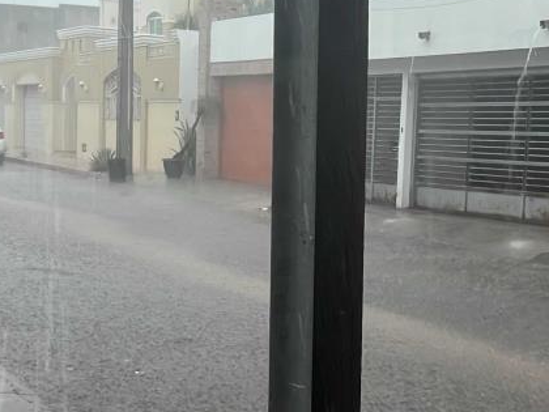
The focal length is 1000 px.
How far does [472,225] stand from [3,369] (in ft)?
30.4

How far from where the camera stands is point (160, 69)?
66.0 feet

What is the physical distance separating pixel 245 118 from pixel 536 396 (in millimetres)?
13800

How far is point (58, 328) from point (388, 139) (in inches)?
394

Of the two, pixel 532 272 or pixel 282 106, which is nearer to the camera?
pixel 282 106

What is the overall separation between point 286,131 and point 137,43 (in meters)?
18.0

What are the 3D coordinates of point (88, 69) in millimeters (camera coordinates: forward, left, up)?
(16096, 2952, 2155)

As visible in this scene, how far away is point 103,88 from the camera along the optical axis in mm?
17295

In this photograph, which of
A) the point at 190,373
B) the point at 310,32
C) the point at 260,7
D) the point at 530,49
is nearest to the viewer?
the point at 310,32

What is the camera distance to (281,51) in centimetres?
196

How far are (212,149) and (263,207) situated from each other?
5401 mm

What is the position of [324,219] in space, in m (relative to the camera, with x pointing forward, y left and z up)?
(1.95, -0.10, -0.03)

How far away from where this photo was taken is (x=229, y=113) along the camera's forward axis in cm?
1962

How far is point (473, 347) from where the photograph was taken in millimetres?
6787

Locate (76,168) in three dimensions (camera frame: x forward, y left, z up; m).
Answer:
(17.55, 3.43, 0.65)

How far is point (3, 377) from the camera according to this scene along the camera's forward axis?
218 inches

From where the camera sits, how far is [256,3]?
19164mm

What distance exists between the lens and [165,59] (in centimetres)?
2007

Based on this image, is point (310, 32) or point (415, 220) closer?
point (310, 32)

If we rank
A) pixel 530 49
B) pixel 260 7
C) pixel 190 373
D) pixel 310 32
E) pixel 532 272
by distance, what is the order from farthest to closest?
pixel 260 7
pixel 530 49
pixel 532 272
pixel 190 373
pixel 310 32

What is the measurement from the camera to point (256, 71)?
722 inches

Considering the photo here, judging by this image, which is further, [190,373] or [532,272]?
[532,272]

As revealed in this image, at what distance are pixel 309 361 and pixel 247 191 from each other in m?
15.5
